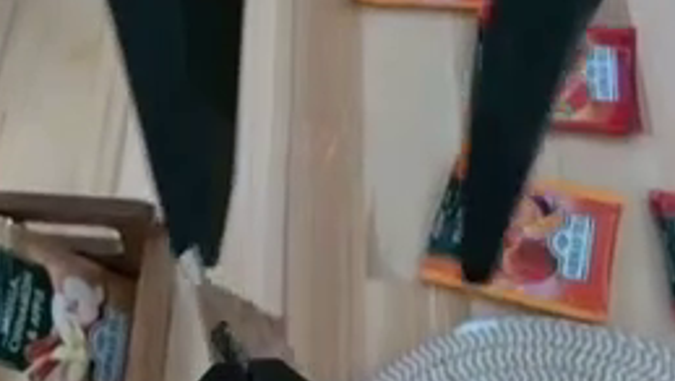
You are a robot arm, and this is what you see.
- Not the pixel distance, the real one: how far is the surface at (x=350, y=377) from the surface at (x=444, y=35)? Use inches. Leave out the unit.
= 7
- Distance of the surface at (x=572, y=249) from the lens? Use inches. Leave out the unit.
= 15
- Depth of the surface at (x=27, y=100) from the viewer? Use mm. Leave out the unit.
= 403
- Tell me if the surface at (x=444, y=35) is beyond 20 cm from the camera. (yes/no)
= Yes
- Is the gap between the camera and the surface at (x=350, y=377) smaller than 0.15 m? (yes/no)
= No
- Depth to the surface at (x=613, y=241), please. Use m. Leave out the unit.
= 0.38
